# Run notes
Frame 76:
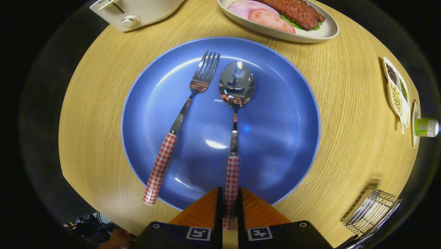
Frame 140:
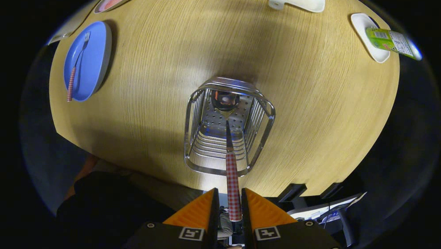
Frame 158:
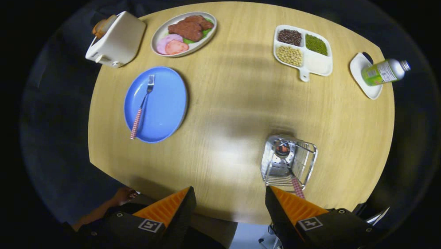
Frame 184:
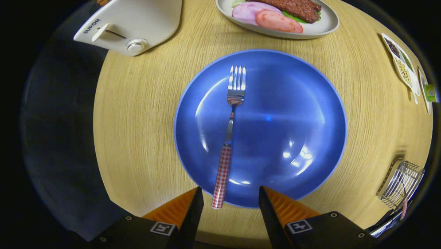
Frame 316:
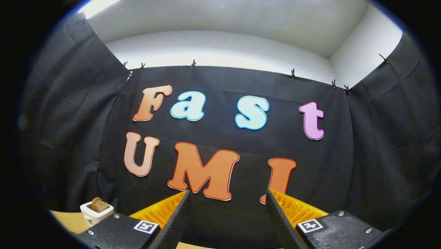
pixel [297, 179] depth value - 23.2 inches.
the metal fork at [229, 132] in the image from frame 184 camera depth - 6.8 inches.
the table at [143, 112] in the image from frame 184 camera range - 8.4 inches.
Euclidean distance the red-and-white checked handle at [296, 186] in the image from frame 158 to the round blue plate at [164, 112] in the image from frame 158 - 13.0 inches.
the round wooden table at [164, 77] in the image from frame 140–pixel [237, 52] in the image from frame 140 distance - 4.6 inches.
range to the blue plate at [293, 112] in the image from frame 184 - 6.1 inches.
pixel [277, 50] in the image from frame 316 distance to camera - 51.4 inches.
